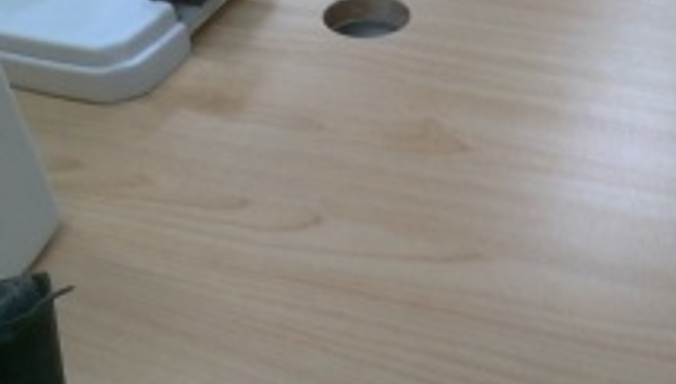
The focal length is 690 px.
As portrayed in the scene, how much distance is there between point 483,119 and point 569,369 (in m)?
0.138

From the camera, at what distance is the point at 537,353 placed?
228mm

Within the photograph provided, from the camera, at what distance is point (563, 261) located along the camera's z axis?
0.257 m

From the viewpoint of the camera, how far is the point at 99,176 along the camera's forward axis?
308 millimetres

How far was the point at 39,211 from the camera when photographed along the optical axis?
26.2 centimetres

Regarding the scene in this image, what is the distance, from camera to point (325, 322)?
0.242m

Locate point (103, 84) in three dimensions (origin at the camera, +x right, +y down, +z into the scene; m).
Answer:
(-0.114, -0.052, 0.343)

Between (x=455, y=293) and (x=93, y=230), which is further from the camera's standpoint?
(x=93, y=230)

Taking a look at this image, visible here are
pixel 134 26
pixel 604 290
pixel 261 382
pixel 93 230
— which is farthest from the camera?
pixel 134 26

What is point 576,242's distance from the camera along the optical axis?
264mm

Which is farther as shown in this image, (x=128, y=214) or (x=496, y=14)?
(x=496, y=14)

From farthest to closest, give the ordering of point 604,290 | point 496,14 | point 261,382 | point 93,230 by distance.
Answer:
point 496,14 > point 93,230 > point 604,290 > point 261,382

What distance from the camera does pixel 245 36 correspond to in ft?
1.281

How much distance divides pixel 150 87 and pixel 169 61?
0.018 meters

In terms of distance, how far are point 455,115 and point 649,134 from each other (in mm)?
87

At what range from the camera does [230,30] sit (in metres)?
0.395

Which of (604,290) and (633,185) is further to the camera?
(633,185)

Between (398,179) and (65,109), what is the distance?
171mm

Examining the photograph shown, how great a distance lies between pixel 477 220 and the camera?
0.905ft

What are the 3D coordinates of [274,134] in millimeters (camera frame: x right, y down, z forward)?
(-29, -26, 324)

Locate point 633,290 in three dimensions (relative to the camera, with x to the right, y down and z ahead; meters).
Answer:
(0.107, 0.036, 0.246)

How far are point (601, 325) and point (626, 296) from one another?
0.057ft

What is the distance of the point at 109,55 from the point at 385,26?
0.491ft
